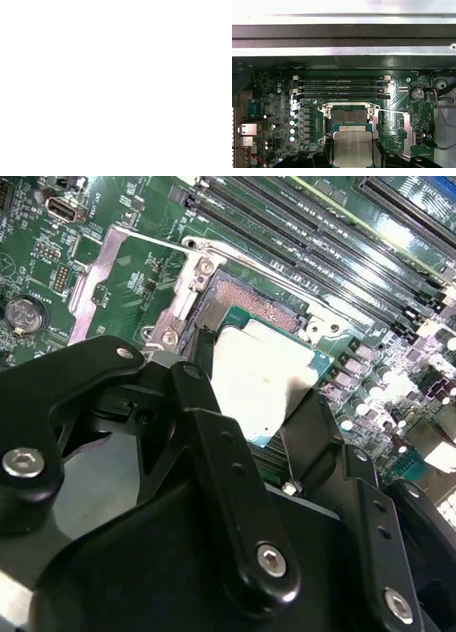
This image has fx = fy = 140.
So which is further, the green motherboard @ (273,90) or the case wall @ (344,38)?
the green motherboard
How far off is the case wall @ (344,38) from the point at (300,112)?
18cm
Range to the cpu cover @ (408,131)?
18cm
